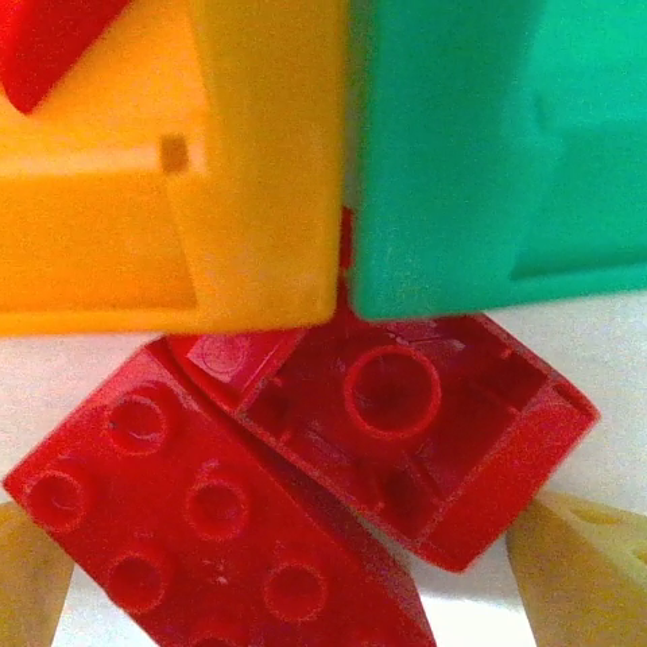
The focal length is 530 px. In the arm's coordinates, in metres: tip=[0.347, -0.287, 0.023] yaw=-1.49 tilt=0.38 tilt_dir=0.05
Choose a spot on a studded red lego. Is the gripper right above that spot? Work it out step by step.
Studded red lego: at (213, 526)
Spot straight below the gripper: (289, 520)
Offset right in the picture ≈ -0.010 m
Offset up in the picture ≈ 0.007 m
Picture right, in the arm's axes = (cos(yaw), sin(yaw)) = (cos(-1.49), sin(-1.49)) = (0.081, -0.997)
Picture up, in the arm's axes = (-sin(yaw), cos(yaw)) = (0.997, 0.081)
Move = offset right × picture right + offset up × picture up = -0.010 × (0.081, -0.997) + 0.007 × (0.997, 0.081) = (0.006, 0.011) m
Target = tip + move = (0.347, -0.287) + (0.006, 0.011) = (0.353, -0.276) m
Distance to move = √(0.006² + 0.011²) = 0.013 m
Lined up (within 0.02 m)? 0.013 < 0.02, so yes
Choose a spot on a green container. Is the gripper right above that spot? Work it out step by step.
Green container: at (550, 135)
Spot straight below the gripper: (289, 520)
Offset right in the picture ≈ 0.022 m
Offset up in the picture ≈ 0.053 m
Picture right, in the arm's axes = (cos(yaw), sin(yaw)) = (cos(-1.49), sin(-1.49)) = (0.081, -0.997)
Picture up, in the arm's axes = (-sin(yaw), cos(yaw)) = (0.997, 0.081)
Move = offset right × picture right + offset up × picture up = 0.022 × (0.081, -0.997) + 0.053 × (0.997, 0.081) = (0.055, -0.018) m
Target = tip + move = (0.347, -0.287) + (0.055, -0.018) = (0.402, -0.305) m
Distance to move = √(0.055² + (-0.018)²) = 0.058 m
Lined up (within 0.02 m)? 0.058 ≥ 0.02, so no
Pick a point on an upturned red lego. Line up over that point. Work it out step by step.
Upturned red lego: at (402, 418)
Spot straight below the gripper: (289, 520)
Offset right in the picture ≈ 0.016 m
Offset up in the picture ≈ 0.023 m
Picture right, in the arm's axes = (cos(yaw), sin(yaw)) = (cos(-1.49), sin(-1.49)) = (0.081, -0.997)
Picture up, in the arm's axes = (-sin(yaw), cos(yaw)) = (0.997, 0.081)
Move = offset right × picture right + offset up × picture up = 0.016 × (0.081, -0.997) + 0.023 × (0.997, 0.081) = (0.024, -0.014) m
Target = tip + move = (0.347, -0.287) + (0.024, -0.014) = (0.371, -0.301) m
Distance to move = √(0.024² + (-0.014)²) = 0.028 m
Lined up to begin with (within 0.02 m)? 0.028 ≥ 0.02, so no
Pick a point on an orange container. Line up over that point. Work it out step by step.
Orange container: at (50, 229)
Spot straight below the gripper: (289, 520)
Offset right in the picture ≈ -0.023 m
Offset up in the picture ≈ 0.047 m
Picture right, in the arm's axes = (cos(yaw), sin(yaw)) = (cos(-1.49), sin(-1.49)) = (0.081, -0.997)
Picture up, in the arm's axes = (-sin(yaw), cos(yaw)) = (0.997, 0.081)
Move = offset right × picture right + offset up × picture up = -0.023 × (0.081, -0.997) + 0.047 × (0.997, 0.081) = (0.045, 0.027) m
Target = tip + move = (0.347, -0.287) + (0.045, 0.027) = (0.392, -0.260) m
Distance to move = √(0.045² + 0.027²) = 0.052 m
Lined up to begin with (within 0.02 m)? 0.052 ≥ 0.02, so no
